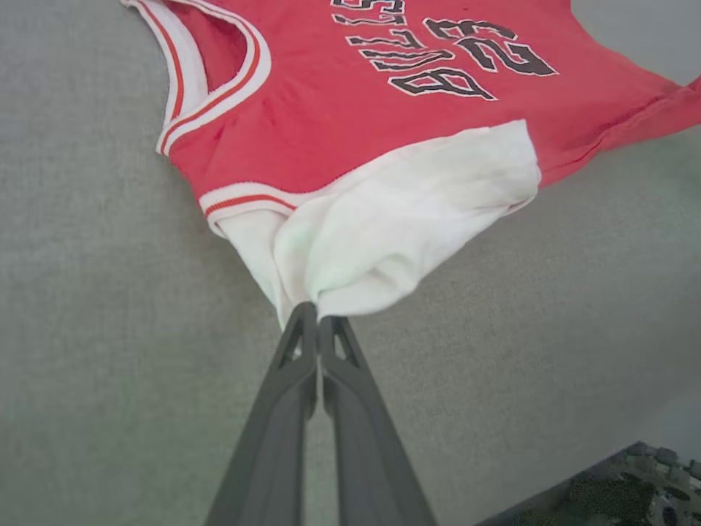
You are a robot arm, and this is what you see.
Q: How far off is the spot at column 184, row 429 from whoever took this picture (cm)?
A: 16.8 centimetres
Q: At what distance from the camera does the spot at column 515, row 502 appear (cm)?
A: 20.2 centimetres
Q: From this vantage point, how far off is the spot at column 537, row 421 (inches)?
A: 8.5 inches
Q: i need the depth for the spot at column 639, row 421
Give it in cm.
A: 23.6 centimetres
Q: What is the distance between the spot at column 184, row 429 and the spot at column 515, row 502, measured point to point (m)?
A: 0.182 metres
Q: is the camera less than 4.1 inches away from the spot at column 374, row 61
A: nope
